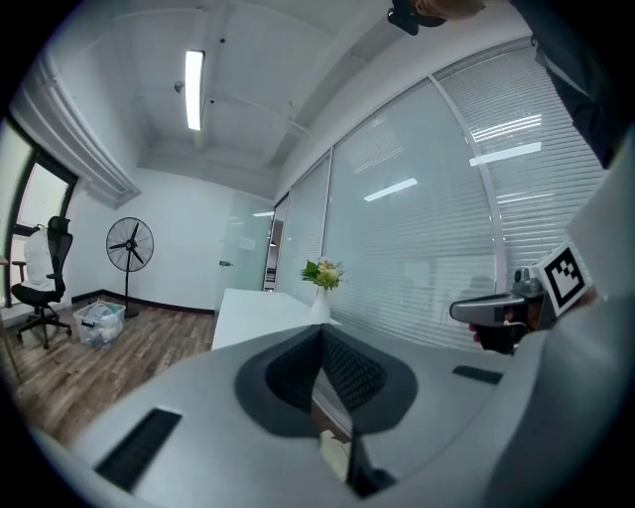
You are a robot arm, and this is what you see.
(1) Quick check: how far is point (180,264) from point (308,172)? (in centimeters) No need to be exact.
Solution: 247 centimeters.
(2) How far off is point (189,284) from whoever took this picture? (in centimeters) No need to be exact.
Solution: 199 centimeters.
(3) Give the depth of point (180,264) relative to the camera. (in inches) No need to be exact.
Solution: 76 inches.
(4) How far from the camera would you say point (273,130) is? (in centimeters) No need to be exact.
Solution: 208 centimeters.
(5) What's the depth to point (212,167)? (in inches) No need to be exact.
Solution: 88 inches.
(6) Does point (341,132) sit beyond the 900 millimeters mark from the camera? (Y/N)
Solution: Y.
